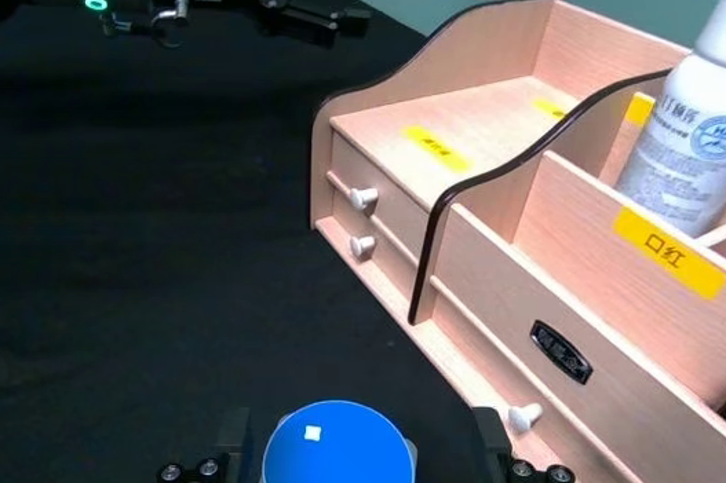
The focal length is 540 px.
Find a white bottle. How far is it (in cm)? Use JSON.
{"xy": [717, 109], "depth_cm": 20.5}
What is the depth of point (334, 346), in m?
0.302
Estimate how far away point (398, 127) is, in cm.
32.2
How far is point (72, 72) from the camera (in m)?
0.542
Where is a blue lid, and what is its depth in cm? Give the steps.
Pixel: (336, 463)
Endpoints: (264, 473), (412, 463)
Size in pixels = √((412 - 264)² + (473 - 463)²) = 148 px
Actual size ≈ 5.2 cm
Depth = focal length × actual size / size in pixels = 540 × 5.2 / 148 = 19.0 cm
